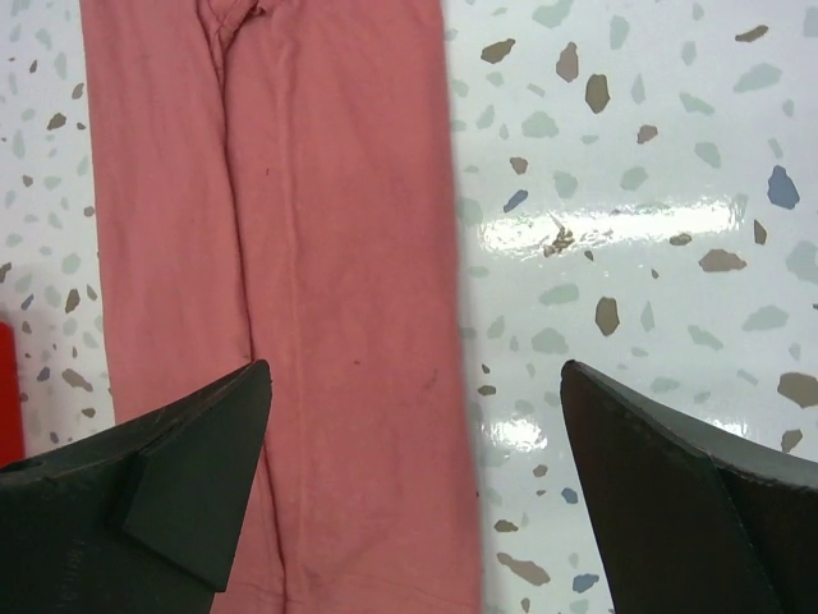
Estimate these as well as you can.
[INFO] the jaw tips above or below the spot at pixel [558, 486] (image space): above
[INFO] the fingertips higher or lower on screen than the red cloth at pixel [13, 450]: higher
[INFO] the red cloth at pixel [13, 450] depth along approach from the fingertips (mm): 82
